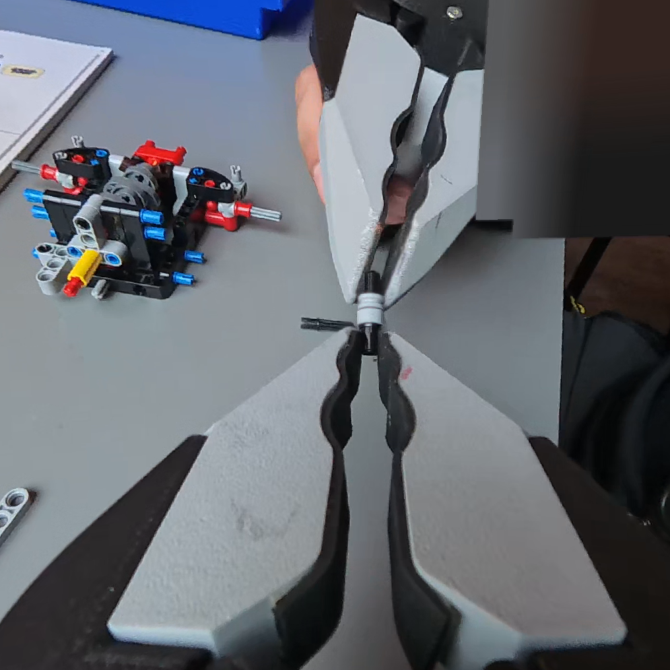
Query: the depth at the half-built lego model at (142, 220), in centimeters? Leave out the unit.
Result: 23.3
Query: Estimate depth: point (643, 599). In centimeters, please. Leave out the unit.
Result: 6.2
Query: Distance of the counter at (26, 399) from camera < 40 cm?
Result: yes
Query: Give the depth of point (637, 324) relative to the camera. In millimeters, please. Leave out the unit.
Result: 393
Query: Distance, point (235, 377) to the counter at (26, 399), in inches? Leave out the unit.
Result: 3.0
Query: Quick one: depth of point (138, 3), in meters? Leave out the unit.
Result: 0.472
